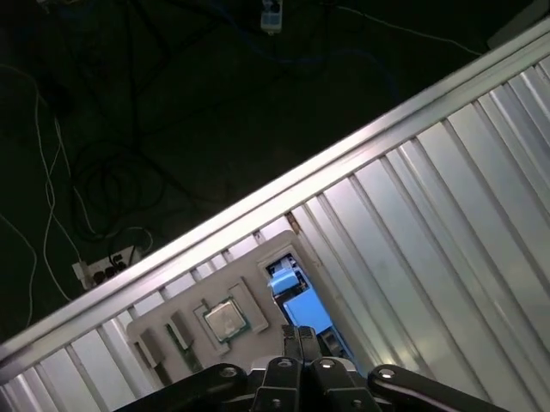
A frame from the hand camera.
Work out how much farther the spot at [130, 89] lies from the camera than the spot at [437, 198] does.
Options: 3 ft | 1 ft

3 ft

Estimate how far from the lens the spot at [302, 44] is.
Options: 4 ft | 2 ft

4 ft

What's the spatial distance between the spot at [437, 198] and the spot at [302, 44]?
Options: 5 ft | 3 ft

3 ft

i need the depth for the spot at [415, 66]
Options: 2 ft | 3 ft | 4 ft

4 ft

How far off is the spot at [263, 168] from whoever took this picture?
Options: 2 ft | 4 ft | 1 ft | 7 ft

4 ft

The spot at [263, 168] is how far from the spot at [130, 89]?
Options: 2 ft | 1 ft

2 ft

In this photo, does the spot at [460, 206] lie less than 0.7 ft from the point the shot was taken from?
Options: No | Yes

No

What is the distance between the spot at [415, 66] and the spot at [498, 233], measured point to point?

3 ft

